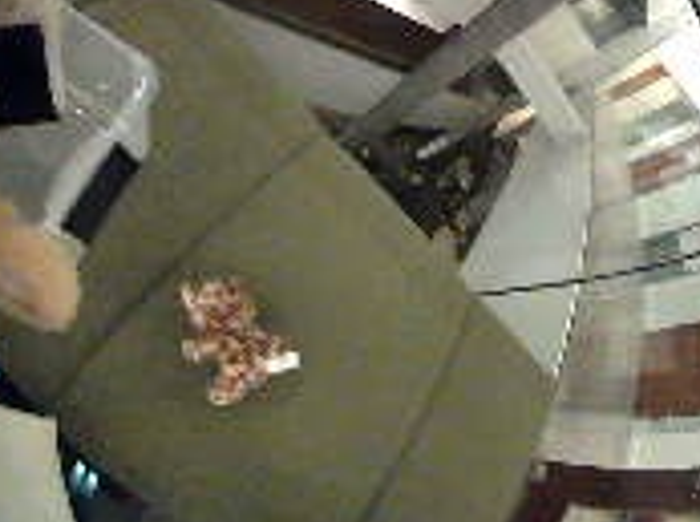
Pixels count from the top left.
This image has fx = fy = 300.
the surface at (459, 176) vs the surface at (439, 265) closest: The surface at (439, 265).
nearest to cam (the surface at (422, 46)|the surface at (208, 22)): The surface at (208, 22).
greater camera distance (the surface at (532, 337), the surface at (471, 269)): The surface at (471, 269).
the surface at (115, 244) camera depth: 40 cm.
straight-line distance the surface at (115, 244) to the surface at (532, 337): 269 cm.
